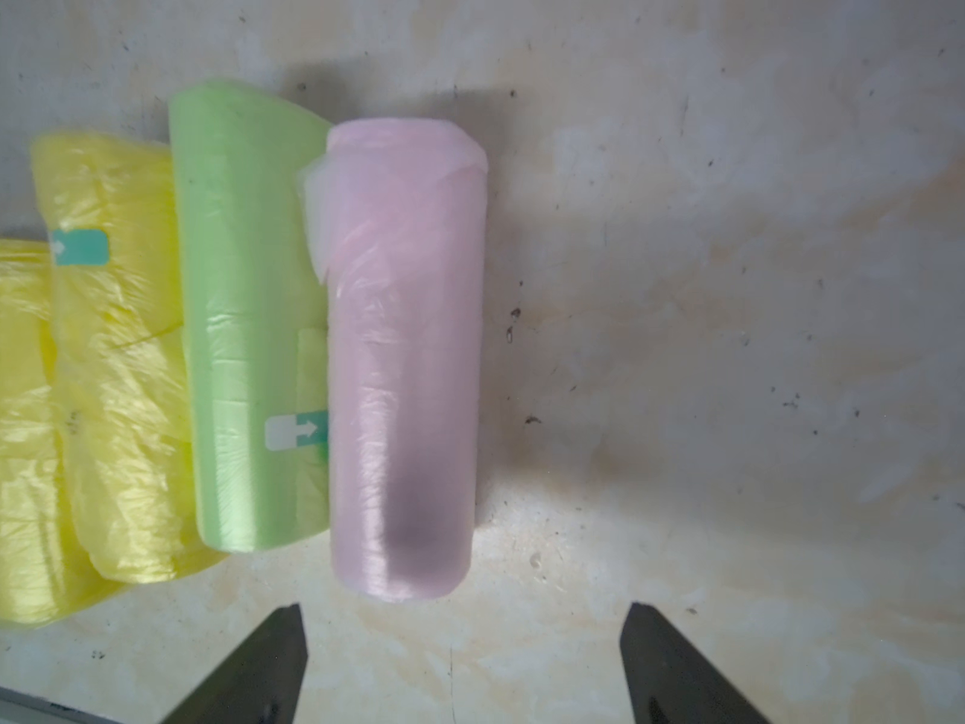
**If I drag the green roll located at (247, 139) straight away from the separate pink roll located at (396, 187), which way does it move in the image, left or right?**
left

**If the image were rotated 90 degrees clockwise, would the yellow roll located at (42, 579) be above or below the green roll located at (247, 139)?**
above

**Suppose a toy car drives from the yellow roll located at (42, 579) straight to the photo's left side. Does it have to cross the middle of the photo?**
no

